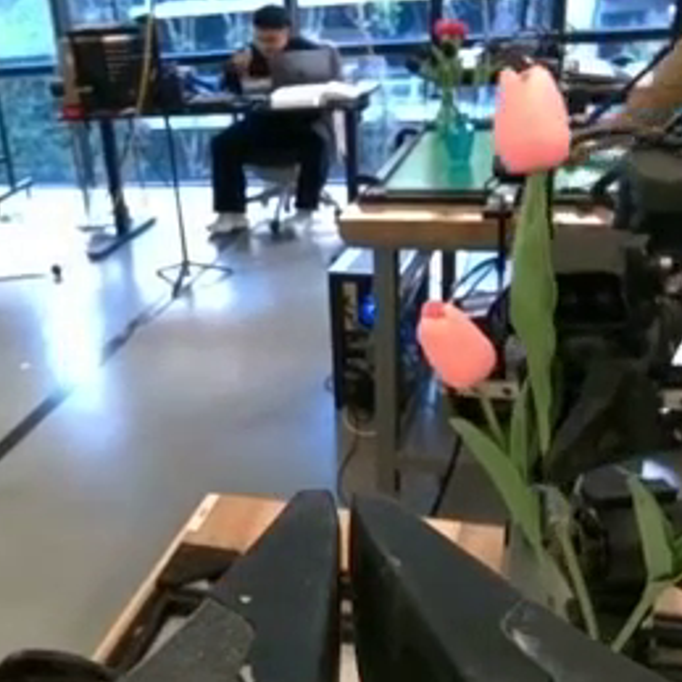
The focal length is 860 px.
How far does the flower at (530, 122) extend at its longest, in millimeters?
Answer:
45 mm
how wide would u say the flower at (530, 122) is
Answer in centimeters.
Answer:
3.1 cm
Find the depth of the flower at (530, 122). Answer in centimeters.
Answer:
37.6 cm
